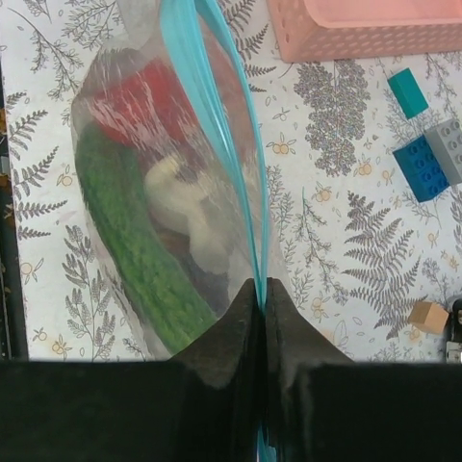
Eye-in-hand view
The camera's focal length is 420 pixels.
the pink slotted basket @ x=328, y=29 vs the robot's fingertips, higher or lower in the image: higher
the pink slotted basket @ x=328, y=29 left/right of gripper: right
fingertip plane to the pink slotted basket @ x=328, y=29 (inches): 10.5
